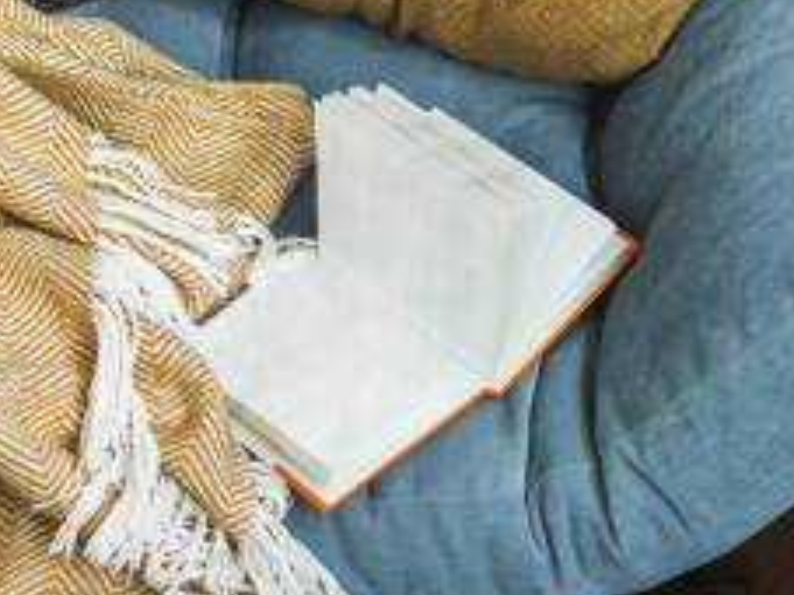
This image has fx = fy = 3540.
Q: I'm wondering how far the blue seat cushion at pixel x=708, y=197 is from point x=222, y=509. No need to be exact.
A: 1 foot
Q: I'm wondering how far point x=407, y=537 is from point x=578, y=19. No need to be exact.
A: 1 foot
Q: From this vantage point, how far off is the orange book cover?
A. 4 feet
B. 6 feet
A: B.
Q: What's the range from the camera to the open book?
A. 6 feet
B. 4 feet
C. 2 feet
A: A.
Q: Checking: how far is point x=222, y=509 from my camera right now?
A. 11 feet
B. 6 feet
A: B.
